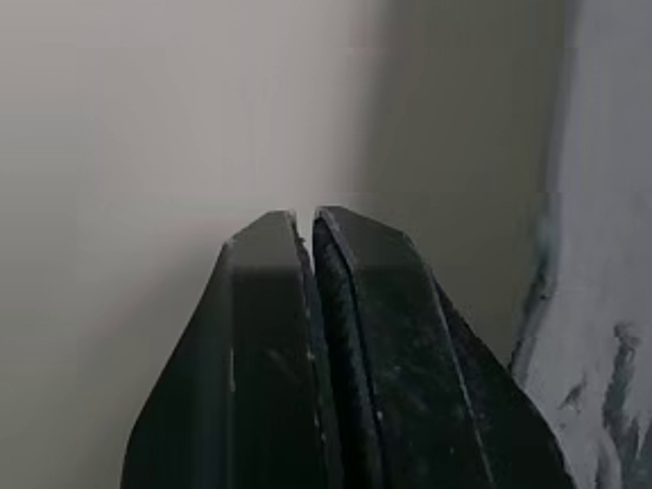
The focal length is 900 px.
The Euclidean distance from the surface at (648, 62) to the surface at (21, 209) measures 8 cm.
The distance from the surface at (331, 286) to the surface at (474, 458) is 2 cm.
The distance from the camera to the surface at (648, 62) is 10 cm.
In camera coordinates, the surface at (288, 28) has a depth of 12 cm.
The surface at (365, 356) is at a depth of 7 cm.
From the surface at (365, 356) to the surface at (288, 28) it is 6 cm.
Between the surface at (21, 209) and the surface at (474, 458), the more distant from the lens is the surface at (21, 209).
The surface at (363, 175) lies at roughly 11 cm from the camera.
